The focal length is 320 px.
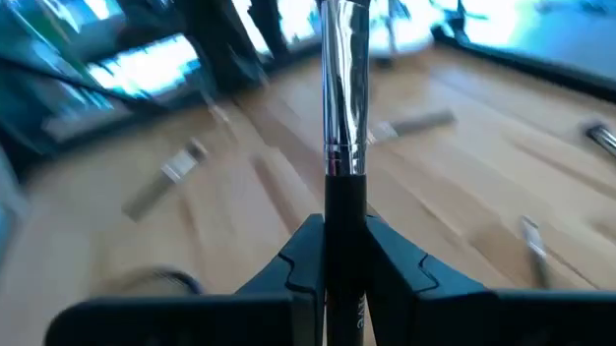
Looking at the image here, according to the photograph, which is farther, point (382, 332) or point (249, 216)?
point (249, 216)

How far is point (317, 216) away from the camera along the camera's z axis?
104mm

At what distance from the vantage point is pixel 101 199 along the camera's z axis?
1.461 ft

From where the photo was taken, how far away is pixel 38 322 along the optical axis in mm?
311

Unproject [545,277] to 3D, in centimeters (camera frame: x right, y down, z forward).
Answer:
(18.4, 8.1, 24.0)

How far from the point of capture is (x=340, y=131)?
0.299ft

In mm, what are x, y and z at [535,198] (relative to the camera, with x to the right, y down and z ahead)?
(216, 24, 295)

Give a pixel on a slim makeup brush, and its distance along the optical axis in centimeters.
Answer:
[341, 133], 9.1 centimeters

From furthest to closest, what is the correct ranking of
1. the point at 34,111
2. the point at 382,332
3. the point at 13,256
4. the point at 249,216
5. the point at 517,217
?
the point at 34,111 > the point at 13,256 > the point at 249,216 > the point at 517,217 > the point at 382,332

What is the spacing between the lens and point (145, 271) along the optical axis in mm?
331

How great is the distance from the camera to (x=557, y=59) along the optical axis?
17.56 inches

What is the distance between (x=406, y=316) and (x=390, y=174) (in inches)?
12.10

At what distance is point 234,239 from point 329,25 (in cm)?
28.6

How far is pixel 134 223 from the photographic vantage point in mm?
392

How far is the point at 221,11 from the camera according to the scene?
0.53m

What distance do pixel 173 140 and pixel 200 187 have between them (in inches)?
6.02

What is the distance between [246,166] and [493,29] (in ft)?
1.69

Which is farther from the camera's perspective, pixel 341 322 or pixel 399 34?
pixel 399 34
